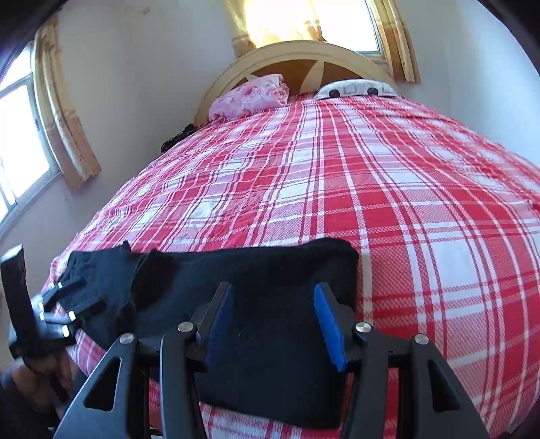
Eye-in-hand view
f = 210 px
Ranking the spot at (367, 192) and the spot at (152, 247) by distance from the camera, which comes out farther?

the spot at (152, 247)

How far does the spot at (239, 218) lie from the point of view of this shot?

approximately 29.1 centimetres

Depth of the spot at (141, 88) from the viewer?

approximately 146.9 centimetres

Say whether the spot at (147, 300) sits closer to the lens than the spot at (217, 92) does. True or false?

true

